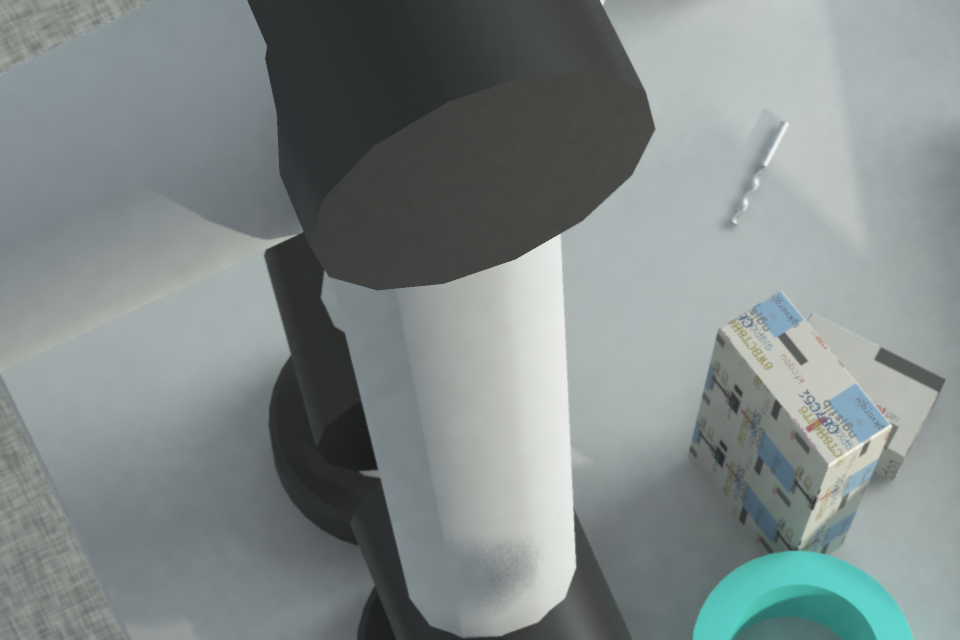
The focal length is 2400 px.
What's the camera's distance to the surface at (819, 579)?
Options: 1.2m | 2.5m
1.2m
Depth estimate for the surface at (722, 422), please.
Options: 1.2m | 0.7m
1.2m
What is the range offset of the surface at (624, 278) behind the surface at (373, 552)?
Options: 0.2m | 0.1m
0.2m
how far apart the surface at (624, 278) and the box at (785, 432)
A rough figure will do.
0.2m
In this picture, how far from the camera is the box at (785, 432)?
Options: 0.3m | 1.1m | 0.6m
1.1m
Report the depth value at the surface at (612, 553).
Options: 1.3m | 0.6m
1.3m
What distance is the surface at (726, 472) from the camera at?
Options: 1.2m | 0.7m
1.2m
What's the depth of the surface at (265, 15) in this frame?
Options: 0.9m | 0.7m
0.7m
